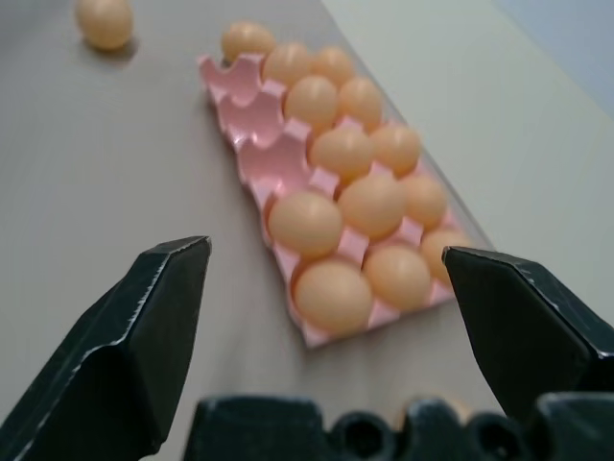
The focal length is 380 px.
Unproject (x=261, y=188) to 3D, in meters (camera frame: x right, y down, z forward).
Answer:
(-0.024, -0.024, 0.224)

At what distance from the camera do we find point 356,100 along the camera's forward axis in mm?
290

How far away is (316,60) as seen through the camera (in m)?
0.313

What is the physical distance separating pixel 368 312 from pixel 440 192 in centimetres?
10.7

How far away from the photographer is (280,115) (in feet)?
0.904

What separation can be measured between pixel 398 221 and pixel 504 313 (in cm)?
16.3

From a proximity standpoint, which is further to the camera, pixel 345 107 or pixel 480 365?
pixel 345 107

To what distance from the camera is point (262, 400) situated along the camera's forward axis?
0.051m

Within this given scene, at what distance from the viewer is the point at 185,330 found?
0.259 feet

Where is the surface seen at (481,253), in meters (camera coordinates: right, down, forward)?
(0.042, 0.006, 0.088)

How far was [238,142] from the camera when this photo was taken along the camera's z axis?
240 millimetres

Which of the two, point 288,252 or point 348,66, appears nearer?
point 288,252

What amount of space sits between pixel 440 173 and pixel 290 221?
7.43 inches

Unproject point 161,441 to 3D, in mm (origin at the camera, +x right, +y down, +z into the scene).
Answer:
(-25, 37, 66)

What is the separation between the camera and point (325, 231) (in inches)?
8.14

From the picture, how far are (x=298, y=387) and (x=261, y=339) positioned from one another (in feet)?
0.103

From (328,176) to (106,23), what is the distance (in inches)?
7.87

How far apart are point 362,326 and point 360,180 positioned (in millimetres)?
93

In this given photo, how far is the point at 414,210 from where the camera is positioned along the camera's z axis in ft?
0.804

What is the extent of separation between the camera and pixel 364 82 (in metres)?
0.299

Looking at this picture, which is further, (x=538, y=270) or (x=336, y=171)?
(x=336, y=171)

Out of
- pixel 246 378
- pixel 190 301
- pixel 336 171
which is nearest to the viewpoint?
pixel 190 301

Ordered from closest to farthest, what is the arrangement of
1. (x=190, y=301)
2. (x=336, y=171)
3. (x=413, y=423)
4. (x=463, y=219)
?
(x=413, y=423) < (x=190, y=301) < (x=336, y=171) < (x=463, y=219)
